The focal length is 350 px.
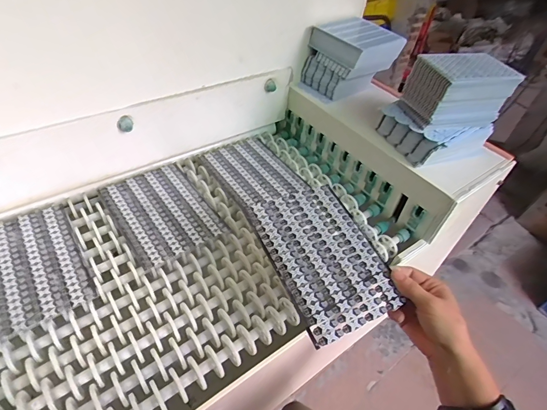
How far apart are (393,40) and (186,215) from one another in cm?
50.5

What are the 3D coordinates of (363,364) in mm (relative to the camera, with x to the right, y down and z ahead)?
(351, 624, 1349)

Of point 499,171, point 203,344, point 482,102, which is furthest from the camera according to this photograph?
point 499,171

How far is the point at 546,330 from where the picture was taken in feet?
5.05

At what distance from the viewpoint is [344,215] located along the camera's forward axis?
484mm

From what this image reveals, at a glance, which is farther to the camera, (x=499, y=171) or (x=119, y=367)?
(x=499, y=171)

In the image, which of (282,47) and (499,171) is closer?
(499,171)

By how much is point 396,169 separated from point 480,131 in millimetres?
150

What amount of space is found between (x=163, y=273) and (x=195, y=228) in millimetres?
89

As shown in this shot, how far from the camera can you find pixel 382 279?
43.2 cm

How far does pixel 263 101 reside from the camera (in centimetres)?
71.6

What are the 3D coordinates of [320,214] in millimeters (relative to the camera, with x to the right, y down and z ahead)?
(65, 14, 475)

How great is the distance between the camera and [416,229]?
0.60 meters

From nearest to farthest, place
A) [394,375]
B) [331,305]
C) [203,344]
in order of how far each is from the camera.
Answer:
[331,305], [203,344], [394,375]

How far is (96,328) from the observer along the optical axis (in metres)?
0.44

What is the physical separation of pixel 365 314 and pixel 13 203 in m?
0.54

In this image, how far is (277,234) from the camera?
441mm

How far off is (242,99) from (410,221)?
1.280ft

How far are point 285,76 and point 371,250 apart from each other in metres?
0.42

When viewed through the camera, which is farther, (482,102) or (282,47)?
(282,47)

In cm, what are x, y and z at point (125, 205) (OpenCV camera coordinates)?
(-24.5, 0.1, 57.1)

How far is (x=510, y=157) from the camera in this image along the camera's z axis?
603mm

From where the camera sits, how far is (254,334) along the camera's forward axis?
1.493 feet
